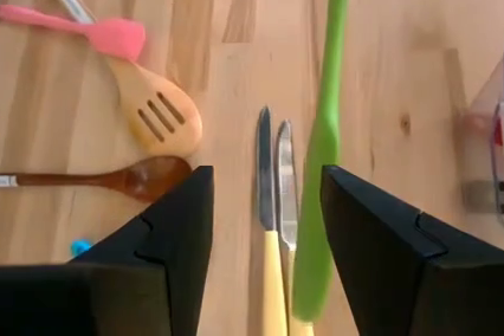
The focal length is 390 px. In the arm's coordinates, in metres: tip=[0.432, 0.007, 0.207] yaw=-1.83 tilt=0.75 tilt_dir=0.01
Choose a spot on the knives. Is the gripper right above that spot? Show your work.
Knives: at (271, 194)
Where the gripper would land: (317, 235)
Gap right in the image ≈ -0.034 m
Gap up in the image ≈ 0.032 m
Image right, in the arm's axes = (cos(yaw), sin(yaw)) = (cos(-1.83), sin(-1.83)) = (-0.256, -0.967)
Image up, in the arm's axes = (-sin(yaw), cos(yaw)) = (0.967, -0.256)
Move = gap right * image right + gap up * image up = -0.034 * (-0.256, -0.967) + 0.032 * (0.967, -0.256) = (0.040, 0.025) m
Target = tip + move = (0.432, 0.007) + (0.040, 0.025) = (0.472, 0.032) m
Length of the move = sqrt(0.040^2 + 0.025^2) = 0.047 m
Lined up (within 0.02 m)? 0.047 >= 0.02, so no
